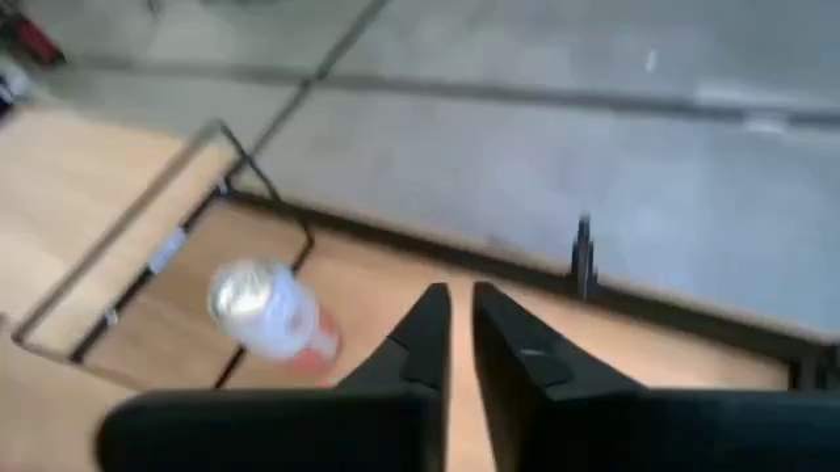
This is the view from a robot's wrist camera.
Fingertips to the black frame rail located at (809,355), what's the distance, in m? The gap is 0.326 m.
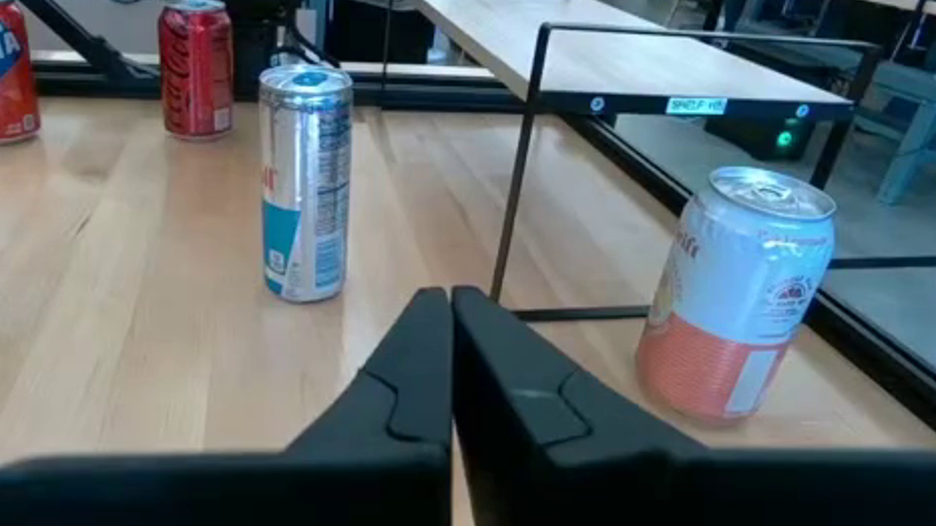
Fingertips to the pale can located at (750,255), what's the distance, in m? The gap is 0.238 m.
